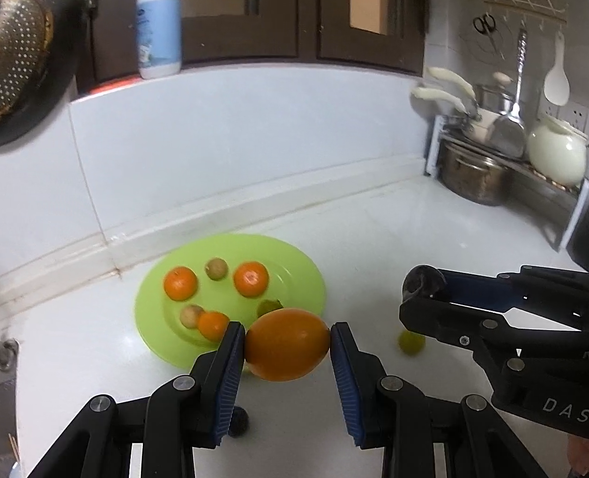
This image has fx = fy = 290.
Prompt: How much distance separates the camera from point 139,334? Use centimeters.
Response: 27.5 centimeters

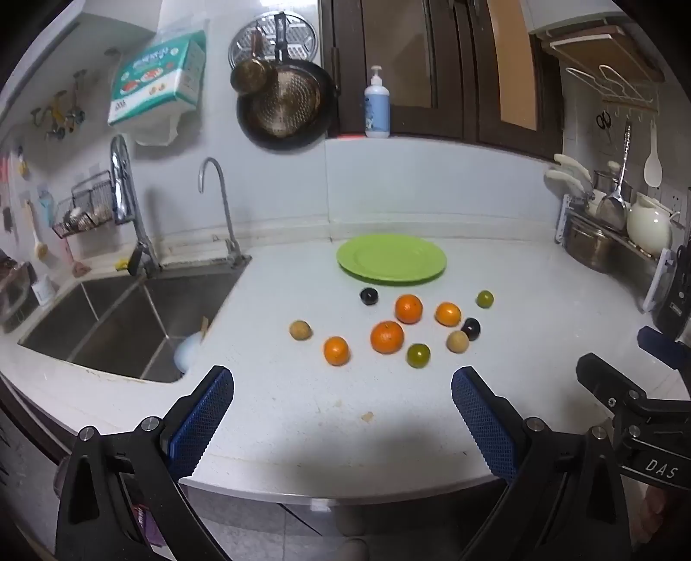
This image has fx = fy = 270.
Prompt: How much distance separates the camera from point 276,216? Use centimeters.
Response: 62.8 centimeters

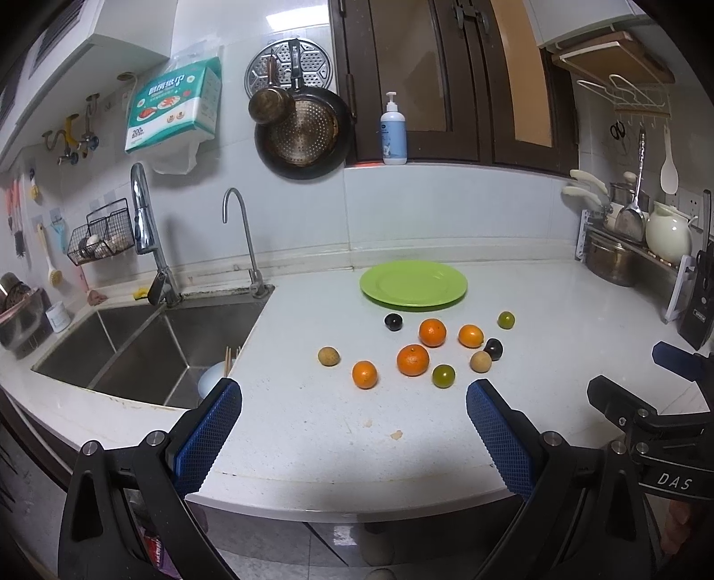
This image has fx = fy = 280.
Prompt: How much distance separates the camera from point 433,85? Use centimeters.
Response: 53.9 centimeters

